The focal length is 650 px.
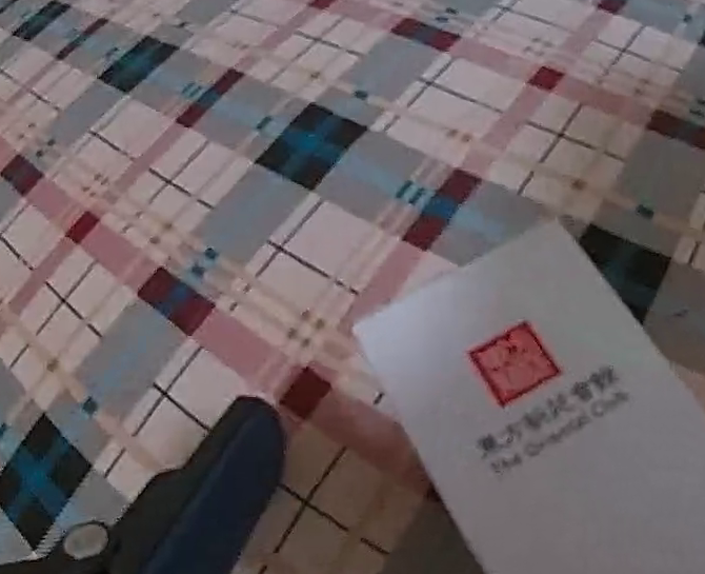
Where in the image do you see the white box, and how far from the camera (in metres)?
[596, 512], 0.082 metres

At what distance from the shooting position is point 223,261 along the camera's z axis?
0.152m

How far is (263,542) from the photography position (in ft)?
0.378

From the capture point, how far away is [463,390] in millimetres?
97

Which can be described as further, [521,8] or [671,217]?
[521,8]

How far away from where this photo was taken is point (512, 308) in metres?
0.101

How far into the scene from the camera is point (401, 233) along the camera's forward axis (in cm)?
14.7

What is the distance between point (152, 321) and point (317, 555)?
6.6 cm

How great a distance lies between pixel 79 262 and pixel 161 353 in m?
0.041

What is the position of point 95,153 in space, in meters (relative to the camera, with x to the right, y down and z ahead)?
(-0.080, -0.038, 0.183)

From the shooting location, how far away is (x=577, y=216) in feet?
0.460

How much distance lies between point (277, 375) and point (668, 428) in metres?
0.078

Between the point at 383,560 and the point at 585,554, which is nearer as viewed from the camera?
the point at 585,554

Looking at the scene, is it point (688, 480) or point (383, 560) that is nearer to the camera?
point (688, 480)

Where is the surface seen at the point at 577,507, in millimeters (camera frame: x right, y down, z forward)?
(30, 32, 83)

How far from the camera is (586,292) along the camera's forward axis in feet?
0.324

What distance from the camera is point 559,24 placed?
17.9 cm

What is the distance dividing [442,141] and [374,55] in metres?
0.043
